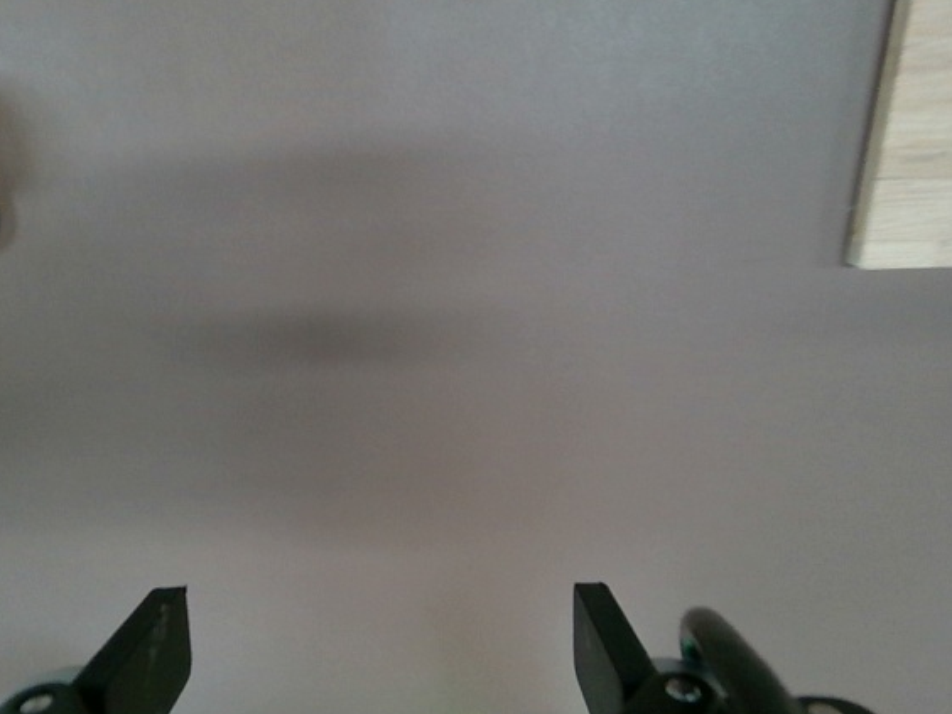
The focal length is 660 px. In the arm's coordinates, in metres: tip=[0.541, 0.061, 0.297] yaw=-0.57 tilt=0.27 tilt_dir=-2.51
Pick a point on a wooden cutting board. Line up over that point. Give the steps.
Wooden cutting board: pixel (910, 194)
Going straight down, the gripper lands at: (446, 284)
Error right in the image ≈ 0.280 m
Error up in the image ≈ 0.061 m
Image right, in the arm's axes = (cos(yaw), sin(yaw)) = (cos(-0.57), sin(-0.57)) = (0.842, -0.540)
Image up, in the arm's axes = (-sin(yaw), cos(yaw)) = (0.540, 0.842)
Move = error right · image right + error up · image up = 0.280 · (0.842, -0.540) + 0.061 · (0.540, 0.842) = (0.269, -0.100) m
Target = tip + move = (0.541, 0.061) + (0.269, -0.100) = (0.810, -0.039) m
Distance to move = √(0.269² + (-0.100)²) = 0.287 m
Already lined up (within 0.02 m)? 0.287 ≥ 0.02, so no
